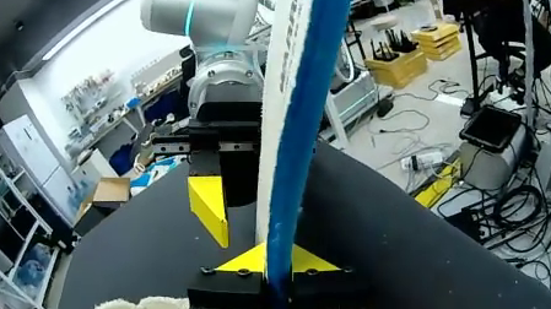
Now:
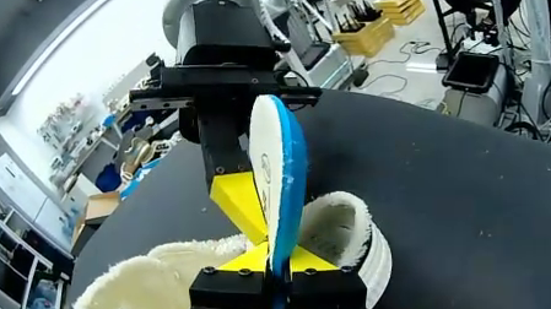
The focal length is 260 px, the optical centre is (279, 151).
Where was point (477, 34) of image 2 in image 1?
[505, 89]
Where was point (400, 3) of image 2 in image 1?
[437, 38]
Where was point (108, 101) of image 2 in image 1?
[136, 82]
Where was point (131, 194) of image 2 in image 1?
[139, 197]
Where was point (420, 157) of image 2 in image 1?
[384, 251]
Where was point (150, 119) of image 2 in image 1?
[171, 116]
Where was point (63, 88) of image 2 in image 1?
[93, 62]
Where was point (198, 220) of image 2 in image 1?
[190, 246]
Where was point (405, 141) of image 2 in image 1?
[378, 230]
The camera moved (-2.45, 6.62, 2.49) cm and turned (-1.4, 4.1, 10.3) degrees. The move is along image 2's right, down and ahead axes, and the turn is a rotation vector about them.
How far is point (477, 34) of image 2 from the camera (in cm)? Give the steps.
Same point in image 1: (505, 89)
Lens distortion: too large to triangulate
Depth by eye ≈ 83.1 cm
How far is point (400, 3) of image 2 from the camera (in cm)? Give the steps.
Same point in image 1: (437, 38)
Lens distortion: too large to triangulate
Depth by eye ≈ 201.9 cm
